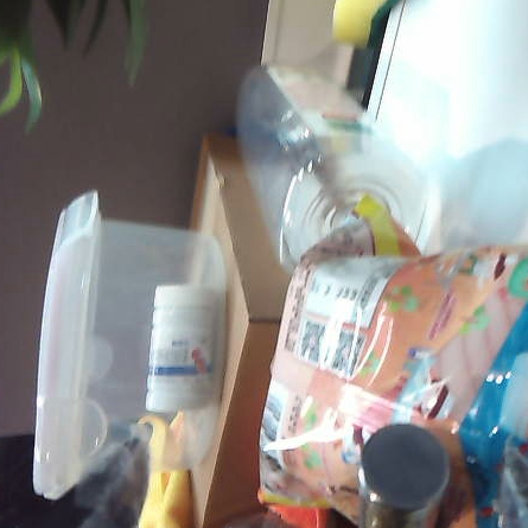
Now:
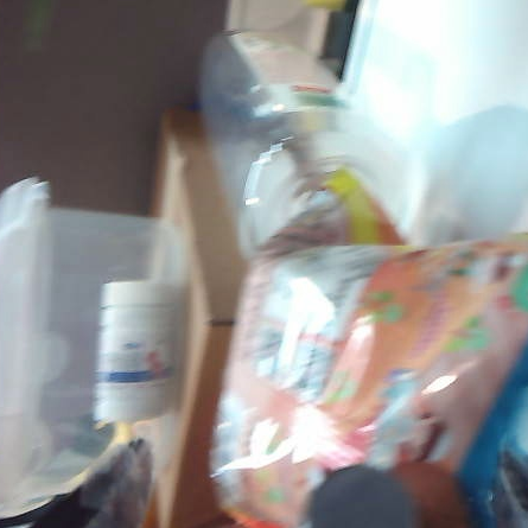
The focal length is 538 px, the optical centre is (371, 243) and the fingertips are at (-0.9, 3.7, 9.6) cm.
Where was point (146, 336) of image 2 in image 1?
[191, 335]
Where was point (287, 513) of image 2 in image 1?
[323, 476]
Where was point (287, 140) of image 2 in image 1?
[317, 162]
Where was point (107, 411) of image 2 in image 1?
[157, 401]
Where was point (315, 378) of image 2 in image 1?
[345, 360]
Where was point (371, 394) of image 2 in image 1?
[393, 369]
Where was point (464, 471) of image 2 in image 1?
[467, 425]
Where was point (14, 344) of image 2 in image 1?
[77, 338]
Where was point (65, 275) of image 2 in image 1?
[115, 281]
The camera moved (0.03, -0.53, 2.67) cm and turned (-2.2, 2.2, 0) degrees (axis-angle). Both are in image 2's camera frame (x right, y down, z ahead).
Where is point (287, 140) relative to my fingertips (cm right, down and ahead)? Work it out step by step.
Match in image 1: (317, 162)
Lens distortion: small, but the parallax is too slight for a reliable depth
Depth by eye ~ 21.7 cm
Right of the camera = (x - centre x) * depth / focal length = (287 - 371) * 21.7 / 538 = -3.4 cm
Down from the camera = (y - centre y) * depth / focal length = (140 - 243) * 21.7 / 538 = -4.2 cm
Offset = (right, down, depth) - fingertips = (-3.4, -4.2, 21.7) - (-0.9, 3.7, 9.6) = (-2.5, -7.9, 12.1) cm
Between the fingers? no
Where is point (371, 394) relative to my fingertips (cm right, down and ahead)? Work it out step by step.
Match in image 1: (393, 369)
Lens distortion: small
With the camera's turn undone = (393, 369) rotated by (2.2, -2.2, 0) degrees = (372, 347)
Disparity in y = 347 - 394 = -47 px
Pixels from centre = 347 - 243 = 104 px
Depth = (focal length * move down - pixels from centre * move ahead) / disparity = (538 * (-0.53) - 104 * 2.67) / (-47) = (-285.14 - 277.68) / (-47) = -562.82 / (-47) = 12.0 cm
Right of the camera = (x - centre x) * depth / focal length = (371 - 371) * 12.0 / 538 = 0.0 cm
Down from the camera = (y - centre y) * depth / focal length = (394 - 243) * 12.0 / 538 = 3.4 cm
Offset = (right, down, depth) - fingertips = (0.0, 3.4, 12.0) - (-0.9, 3.7, 9.6) = (0.9, -0.3, 2.4) cm
Between the fingers? no
